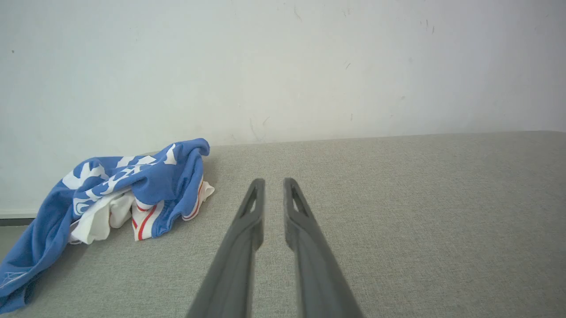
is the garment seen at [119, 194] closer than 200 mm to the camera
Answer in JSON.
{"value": false}
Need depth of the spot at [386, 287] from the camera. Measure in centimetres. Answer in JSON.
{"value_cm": 20.5}
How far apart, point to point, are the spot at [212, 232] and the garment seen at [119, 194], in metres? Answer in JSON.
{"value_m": 0.123}
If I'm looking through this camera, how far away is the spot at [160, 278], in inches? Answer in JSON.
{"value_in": 8.9}
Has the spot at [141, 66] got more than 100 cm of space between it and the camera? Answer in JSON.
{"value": false}
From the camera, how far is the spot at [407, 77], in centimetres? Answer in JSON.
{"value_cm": 53.5}
